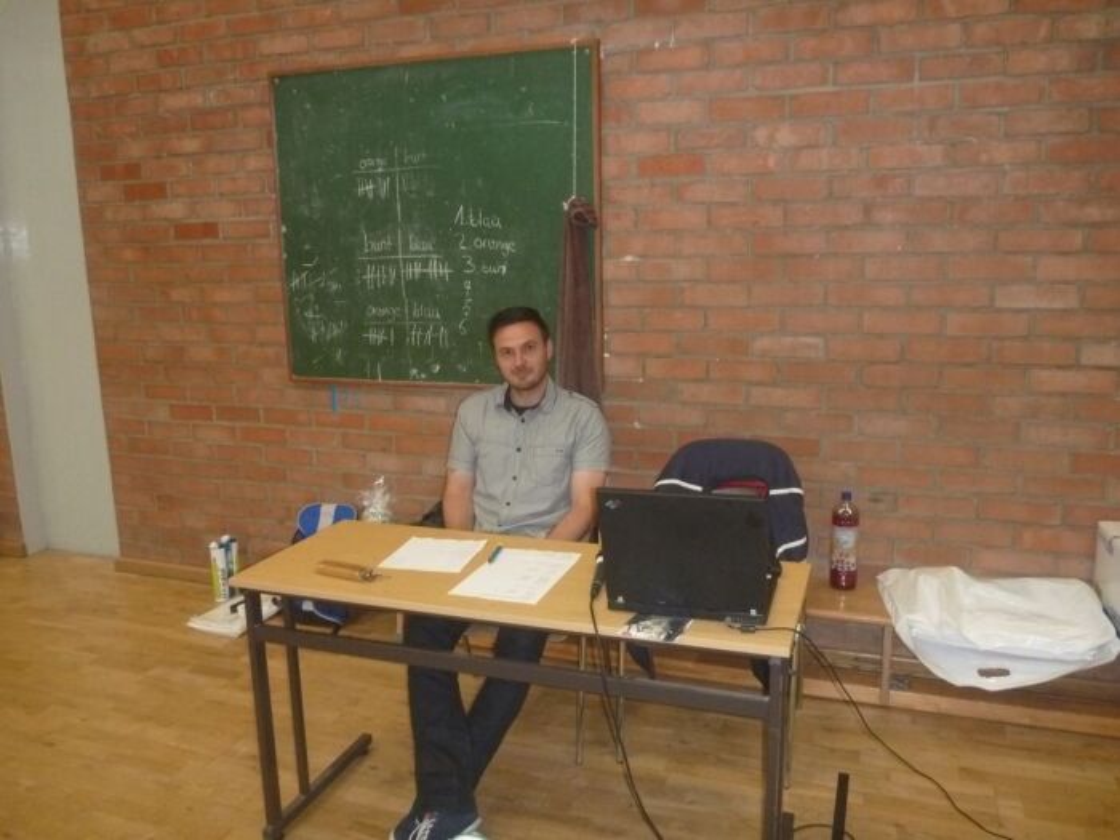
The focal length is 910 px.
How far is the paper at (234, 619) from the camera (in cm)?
371.4
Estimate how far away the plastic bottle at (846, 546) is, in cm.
287.8
